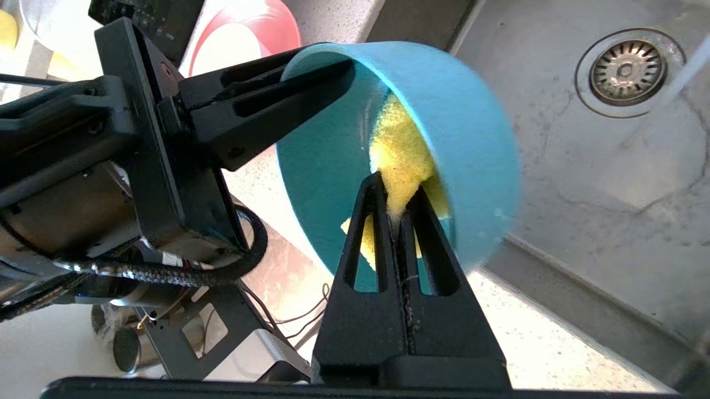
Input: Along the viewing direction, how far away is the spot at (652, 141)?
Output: About 18.0 in from the camera.
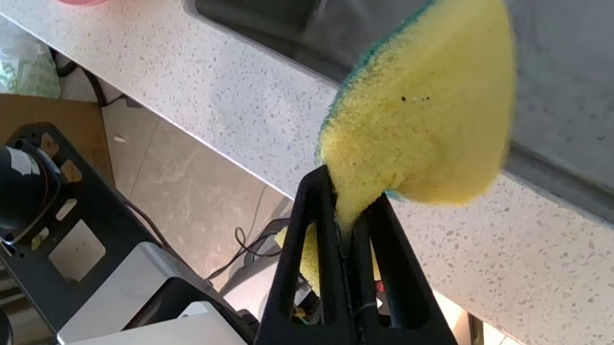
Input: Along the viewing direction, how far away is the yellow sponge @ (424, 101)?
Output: About 4.4 in from the camera.
